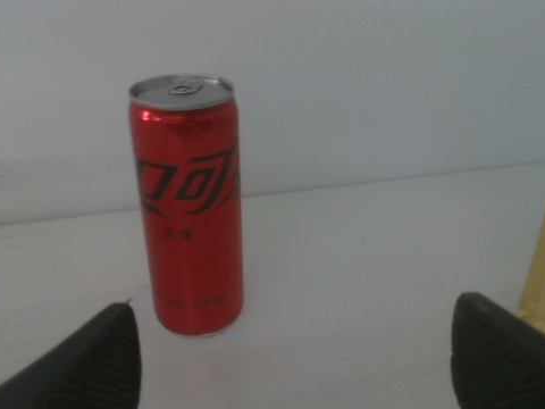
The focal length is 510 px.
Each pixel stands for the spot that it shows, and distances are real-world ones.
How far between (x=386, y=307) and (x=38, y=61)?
31.3 centimetres

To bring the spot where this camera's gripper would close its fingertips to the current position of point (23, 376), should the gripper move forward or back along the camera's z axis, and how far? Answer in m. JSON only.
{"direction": "back", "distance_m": 0.034}

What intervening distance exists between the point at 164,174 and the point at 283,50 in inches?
9.05

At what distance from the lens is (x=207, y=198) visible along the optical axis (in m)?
0.26

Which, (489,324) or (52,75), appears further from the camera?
(52,75)

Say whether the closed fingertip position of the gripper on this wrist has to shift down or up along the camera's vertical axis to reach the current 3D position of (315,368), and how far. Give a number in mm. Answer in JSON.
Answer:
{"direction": "down", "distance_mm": 66}

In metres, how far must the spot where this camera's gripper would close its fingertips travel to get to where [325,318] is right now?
0.23

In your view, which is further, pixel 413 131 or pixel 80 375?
pixel 413 131

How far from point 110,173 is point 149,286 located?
130mm

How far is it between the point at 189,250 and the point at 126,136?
19.9 cm

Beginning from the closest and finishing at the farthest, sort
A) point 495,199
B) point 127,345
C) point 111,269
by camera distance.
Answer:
point 127,345 < point 111,269 < point 495,199

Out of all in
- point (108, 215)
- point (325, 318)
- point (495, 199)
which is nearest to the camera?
point (325, 318)

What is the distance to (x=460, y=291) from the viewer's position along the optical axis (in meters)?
0.38

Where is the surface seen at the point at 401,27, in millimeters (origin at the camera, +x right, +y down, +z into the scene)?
(115, -158, 460)

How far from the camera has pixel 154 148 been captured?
24.6 centimetres

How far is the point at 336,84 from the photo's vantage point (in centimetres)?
47.0

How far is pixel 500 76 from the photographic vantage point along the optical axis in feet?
1.69

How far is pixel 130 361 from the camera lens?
11.2 cm

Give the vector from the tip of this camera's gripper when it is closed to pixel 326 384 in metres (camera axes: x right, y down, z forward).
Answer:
(0.026, 0.072, 0.175)

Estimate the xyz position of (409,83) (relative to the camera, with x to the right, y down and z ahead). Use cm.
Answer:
(13.0, -11.5, 49.0)

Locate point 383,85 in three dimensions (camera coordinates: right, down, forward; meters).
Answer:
(0.104, -0.112, 0.484)

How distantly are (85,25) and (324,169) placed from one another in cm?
24.8

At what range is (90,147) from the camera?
1.422ft

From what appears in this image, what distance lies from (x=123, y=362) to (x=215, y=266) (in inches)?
7.09

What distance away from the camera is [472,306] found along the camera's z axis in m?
0.11

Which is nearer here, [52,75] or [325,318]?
[325,318]

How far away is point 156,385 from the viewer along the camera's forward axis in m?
0.29
